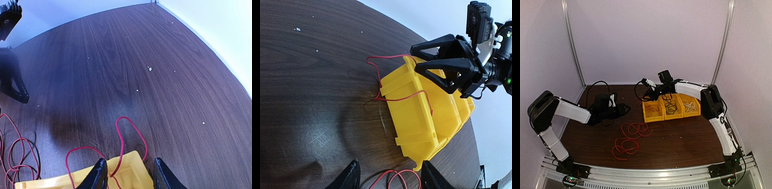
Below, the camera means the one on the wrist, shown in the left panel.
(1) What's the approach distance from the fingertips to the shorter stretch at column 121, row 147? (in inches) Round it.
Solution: 3 inches
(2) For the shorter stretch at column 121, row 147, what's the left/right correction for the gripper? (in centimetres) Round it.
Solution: 1 centimetre to the left
